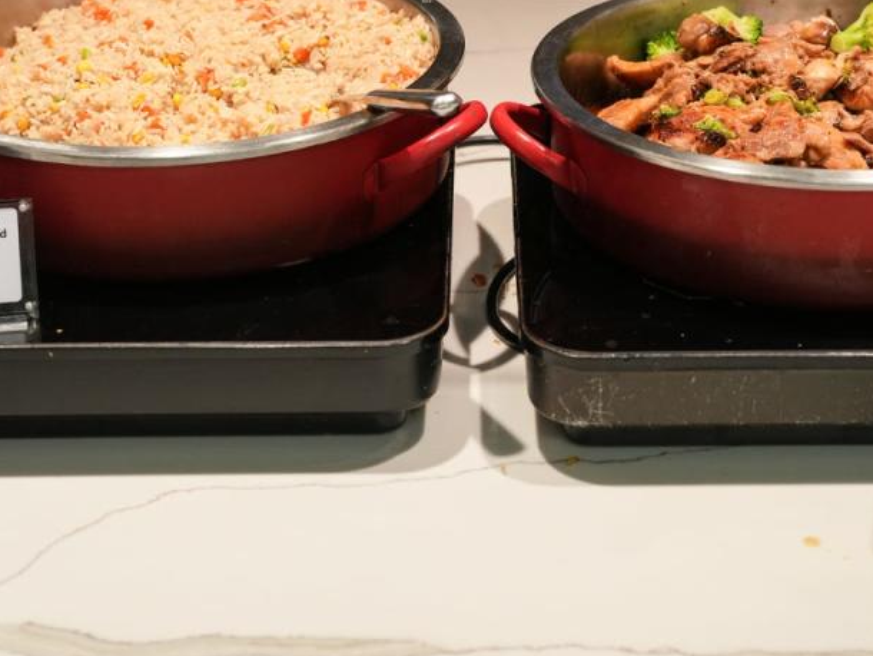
Relative to the camera, the red pot with fried rice at pixel column 176, row 175 sits at a depth of 1.47 meters.
From the red pot with fried rice at pixel column 176, row 175 to the chicken and broccoli dish at pixel column 835, row 93 it is 0.43 meters.
